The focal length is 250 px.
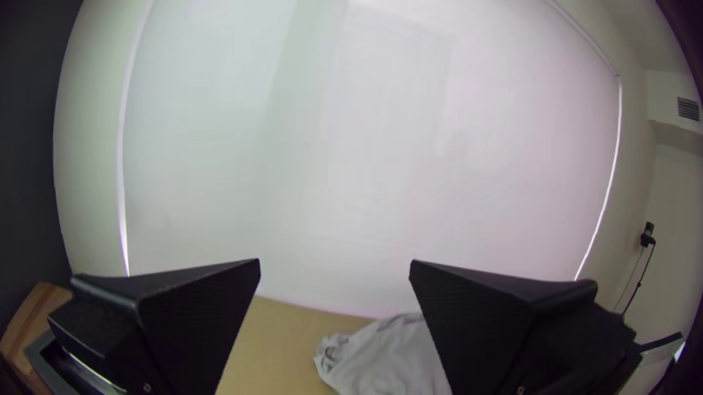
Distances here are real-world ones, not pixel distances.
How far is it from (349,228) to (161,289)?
589mm

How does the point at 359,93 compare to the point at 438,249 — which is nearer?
the point at 359,93

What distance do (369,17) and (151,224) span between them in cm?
82.1

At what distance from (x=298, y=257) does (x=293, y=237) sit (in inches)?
2.27

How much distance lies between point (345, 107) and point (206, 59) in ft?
1.237

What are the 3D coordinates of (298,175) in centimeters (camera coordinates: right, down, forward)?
(-8.7, -6.0, 58.8)

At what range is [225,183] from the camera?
586 mm

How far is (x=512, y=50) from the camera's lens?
0.484m

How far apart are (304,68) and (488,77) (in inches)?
18.53

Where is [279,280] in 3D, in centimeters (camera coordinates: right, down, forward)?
(-15.4, 22.1, 66.2)

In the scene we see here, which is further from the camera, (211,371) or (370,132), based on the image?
(370,132)

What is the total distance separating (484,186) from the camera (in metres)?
0.604

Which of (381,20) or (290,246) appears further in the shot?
(290,246)

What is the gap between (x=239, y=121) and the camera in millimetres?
548

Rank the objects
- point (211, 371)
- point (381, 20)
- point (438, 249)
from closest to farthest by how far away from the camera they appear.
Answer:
point (211, 371) < point (381, 20) < point (438, 249)

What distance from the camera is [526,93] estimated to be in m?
0.522

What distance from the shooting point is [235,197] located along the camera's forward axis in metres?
0.596

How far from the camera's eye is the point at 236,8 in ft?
1.524

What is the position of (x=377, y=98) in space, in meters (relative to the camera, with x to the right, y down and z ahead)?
(0.096, -0.234, 0.541)

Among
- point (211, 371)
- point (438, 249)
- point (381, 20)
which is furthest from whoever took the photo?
point (438, 249)

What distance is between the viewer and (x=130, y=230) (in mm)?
617

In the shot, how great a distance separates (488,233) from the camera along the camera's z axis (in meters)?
0.642

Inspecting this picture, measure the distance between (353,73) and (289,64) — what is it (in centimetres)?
14.8
